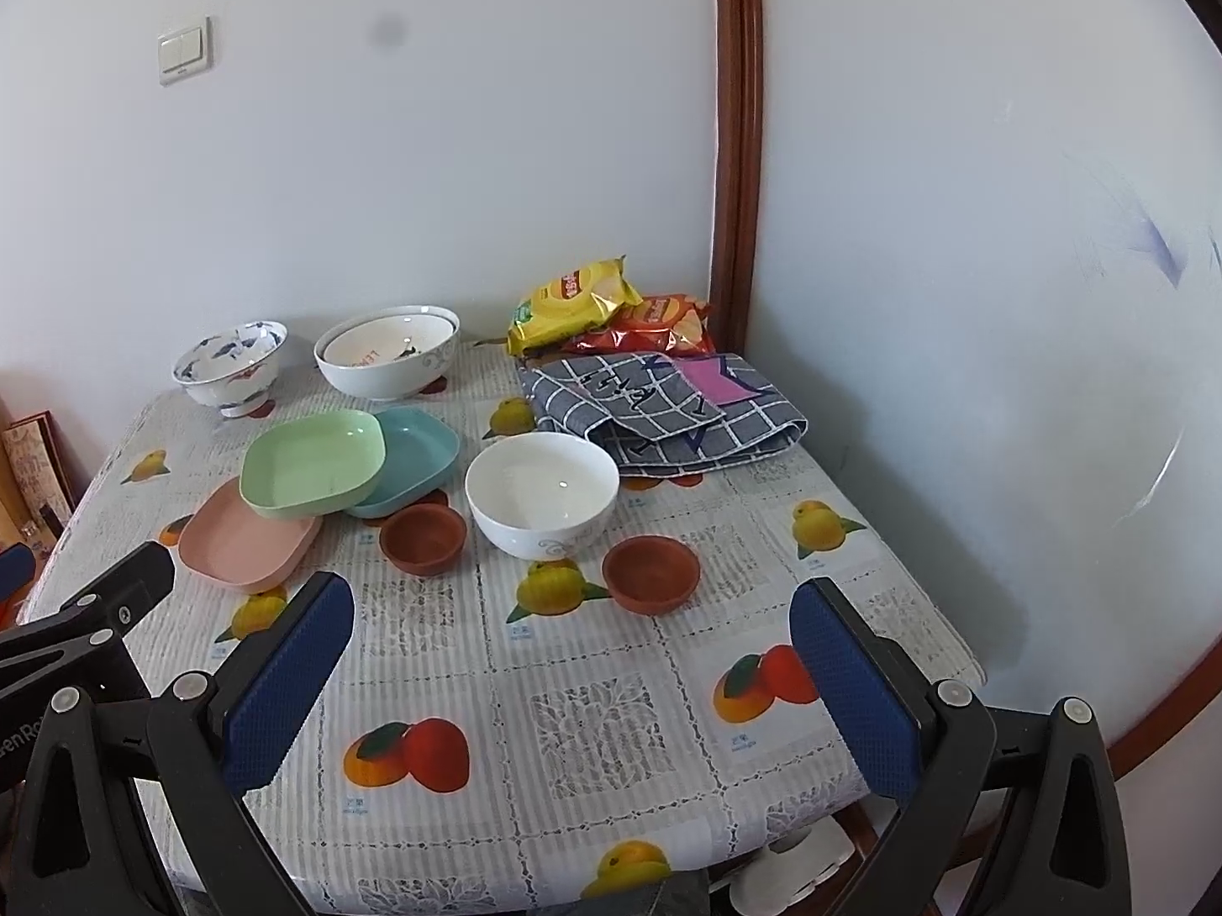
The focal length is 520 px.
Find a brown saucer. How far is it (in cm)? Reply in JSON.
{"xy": [652, 576], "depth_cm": 37.8}
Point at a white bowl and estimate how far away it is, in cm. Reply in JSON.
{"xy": [540, 493], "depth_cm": 45.0}
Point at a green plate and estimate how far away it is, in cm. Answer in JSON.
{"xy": [320, 462], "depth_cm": 46.5}
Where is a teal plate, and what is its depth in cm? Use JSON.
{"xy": [418, 444], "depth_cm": 53.8}
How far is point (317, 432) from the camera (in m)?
0.48
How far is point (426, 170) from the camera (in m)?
0.64
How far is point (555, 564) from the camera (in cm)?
41.3
